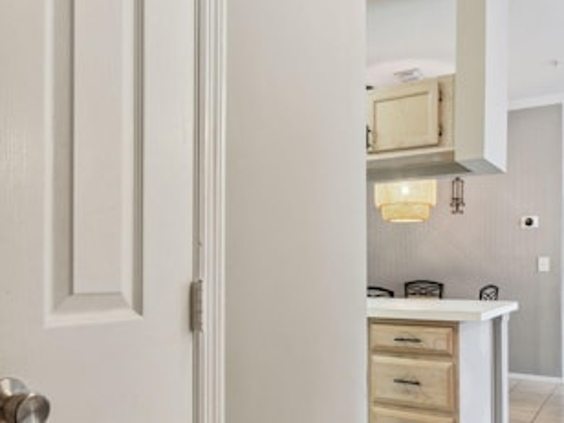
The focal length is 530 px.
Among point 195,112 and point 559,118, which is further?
point 559,118

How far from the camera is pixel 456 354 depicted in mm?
2315

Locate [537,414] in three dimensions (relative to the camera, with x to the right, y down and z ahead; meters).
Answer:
(1.94, 1.55, 3.75)

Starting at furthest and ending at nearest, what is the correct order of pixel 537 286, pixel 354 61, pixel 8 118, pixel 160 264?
pixel 537 286 > pixel 354 61 > pixel 160 264 > pixel 8 118

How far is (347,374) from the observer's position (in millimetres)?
1362

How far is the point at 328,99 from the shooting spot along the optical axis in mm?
1349

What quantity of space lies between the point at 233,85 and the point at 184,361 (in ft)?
1.75

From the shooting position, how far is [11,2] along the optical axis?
0.71m

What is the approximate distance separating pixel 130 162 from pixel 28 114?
168 millimetres

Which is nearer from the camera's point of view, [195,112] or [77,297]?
[77,297]

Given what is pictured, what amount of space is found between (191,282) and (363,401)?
78 cm

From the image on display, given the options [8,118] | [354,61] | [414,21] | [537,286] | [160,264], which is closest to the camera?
[8,118]

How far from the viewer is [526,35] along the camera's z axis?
3.89m

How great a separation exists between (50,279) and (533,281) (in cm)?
517

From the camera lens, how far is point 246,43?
1.10 m

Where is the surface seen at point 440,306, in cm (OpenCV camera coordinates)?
(80, 48, 255)

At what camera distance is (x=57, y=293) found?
0.72 m

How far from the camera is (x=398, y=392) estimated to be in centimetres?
245

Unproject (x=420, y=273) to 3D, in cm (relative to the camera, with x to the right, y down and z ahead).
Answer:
(153, 70, 568)

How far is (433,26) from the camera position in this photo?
3.78 m

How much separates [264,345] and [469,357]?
5.58 ft

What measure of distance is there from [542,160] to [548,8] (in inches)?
80.3

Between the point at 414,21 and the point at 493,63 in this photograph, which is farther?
the point at 414,21
